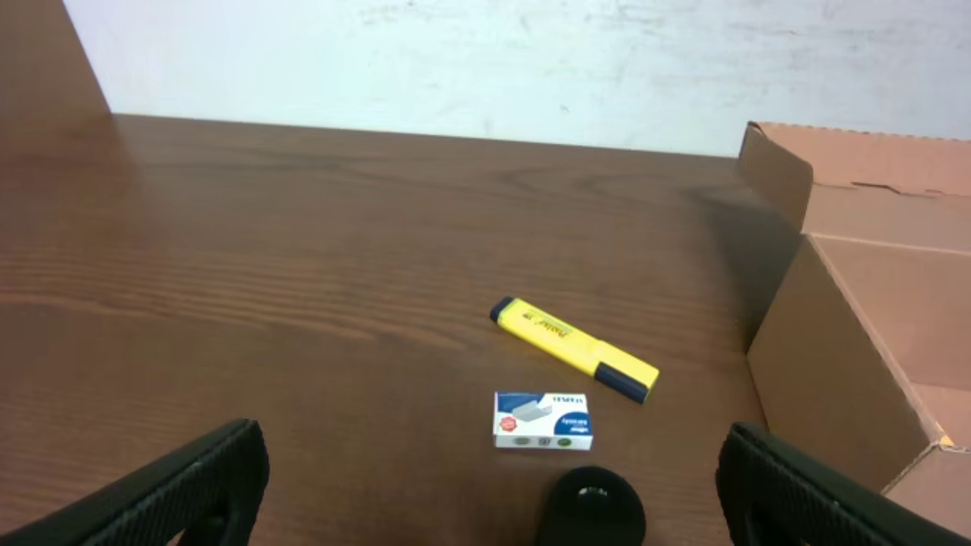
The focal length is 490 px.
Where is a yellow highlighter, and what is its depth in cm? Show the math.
Pixel: (595, 357)
Opposite edges: (497, 303), (652, 388)
Span in the image = √((652 - 497)² + (388 - 303)²) = 177 px
Actual span ≈ 11.5 cm
Depth = focal length · actual span / span in the image = 490 · 11.5 / 177 = 31.8 cm
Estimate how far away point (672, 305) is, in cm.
37.1
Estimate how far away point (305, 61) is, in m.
0.577
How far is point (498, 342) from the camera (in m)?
0.336
